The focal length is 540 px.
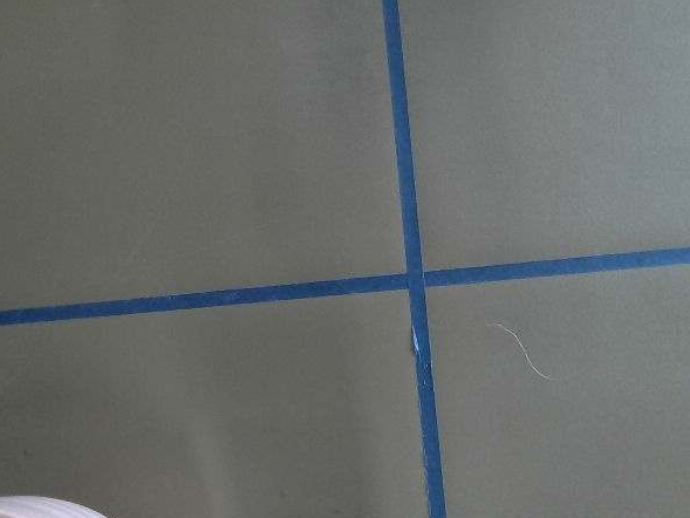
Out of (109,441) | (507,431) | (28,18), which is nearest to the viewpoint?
(507,431)

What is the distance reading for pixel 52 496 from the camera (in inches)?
14.03

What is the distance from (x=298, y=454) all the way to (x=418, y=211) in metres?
0.172

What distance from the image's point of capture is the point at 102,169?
370mm

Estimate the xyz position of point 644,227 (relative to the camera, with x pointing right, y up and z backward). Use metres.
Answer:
(0.187, 0.019, -0.334)

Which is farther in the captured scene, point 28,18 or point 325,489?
point 28,18

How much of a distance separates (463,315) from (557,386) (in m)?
0.071

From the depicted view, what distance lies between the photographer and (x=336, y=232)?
1.153ft

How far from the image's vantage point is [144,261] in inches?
14.27

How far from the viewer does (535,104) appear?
34.5cm

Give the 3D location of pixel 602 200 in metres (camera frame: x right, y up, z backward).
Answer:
(0.162, 0.036, -0.337)

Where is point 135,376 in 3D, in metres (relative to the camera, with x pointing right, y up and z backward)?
(-0.137, -0.077, -0.357)

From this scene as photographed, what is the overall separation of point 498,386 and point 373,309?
91 mm

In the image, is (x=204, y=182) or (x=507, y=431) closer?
(x=507, y=431)

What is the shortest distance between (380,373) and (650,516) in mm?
182

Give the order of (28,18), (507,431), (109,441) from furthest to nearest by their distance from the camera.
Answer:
(28,18) > (109,441) > (507,431)

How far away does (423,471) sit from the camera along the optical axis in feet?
1.099

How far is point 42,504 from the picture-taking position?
28.0 centimetres

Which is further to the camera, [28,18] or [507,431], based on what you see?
[28,18]

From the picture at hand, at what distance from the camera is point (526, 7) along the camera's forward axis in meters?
0.350

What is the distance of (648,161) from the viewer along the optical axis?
33.6 cm

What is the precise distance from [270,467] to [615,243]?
0.849 feet

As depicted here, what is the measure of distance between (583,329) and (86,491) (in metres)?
0.335
